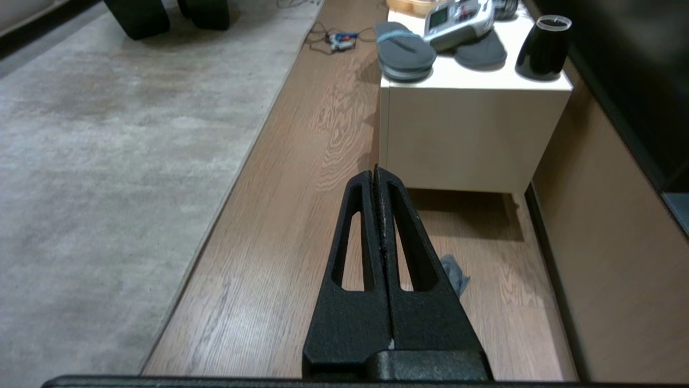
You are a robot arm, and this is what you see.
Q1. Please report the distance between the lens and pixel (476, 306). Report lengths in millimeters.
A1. ~797 millimeters

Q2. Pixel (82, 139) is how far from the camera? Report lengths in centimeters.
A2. ~133.3 centimeters

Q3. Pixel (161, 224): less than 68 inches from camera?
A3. Yep

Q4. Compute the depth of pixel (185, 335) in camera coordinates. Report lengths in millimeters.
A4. ~795 millimeters

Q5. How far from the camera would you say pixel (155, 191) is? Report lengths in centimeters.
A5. ~111.9 centimeters

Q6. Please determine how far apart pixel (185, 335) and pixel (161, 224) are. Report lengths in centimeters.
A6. ~36.6 centimeters

